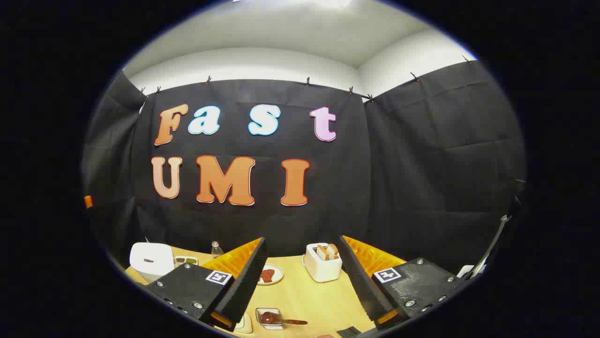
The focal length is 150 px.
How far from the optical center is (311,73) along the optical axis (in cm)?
112.9

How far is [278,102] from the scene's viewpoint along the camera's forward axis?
2.878ft

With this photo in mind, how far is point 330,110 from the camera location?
3.166 feet

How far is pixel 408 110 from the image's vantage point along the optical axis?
72.9cm

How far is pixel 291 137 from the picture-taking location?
2.904 ft

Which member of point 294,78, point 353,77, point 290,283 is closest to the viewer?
point 290,283

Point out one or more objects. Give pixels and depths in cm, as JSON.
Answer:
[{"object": "white holder", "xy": [322, 265], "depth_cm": 48.6}]

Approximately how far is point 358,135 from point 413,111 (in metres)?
0.46

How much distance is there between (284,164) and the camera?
2.840ft

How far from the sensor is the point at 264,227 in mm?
827

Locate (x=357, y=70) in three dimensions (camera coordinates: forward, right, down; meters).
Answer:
(1.359, 0.689, -1.398)

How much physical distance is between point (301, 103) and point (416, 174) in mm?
867

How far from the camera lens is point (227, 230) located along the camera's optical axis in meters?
0.77

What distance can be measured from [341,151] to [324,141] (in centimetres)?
14.2

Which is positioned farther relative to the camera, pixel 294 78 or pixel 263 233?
pixel 294 78

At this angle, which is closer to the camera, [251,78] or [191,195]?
[191,195]

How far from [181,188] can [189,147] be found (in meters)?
0.28

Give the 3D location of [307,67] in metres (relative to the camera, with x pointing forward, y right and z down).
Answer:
(1.132, 0.061, -1.131)
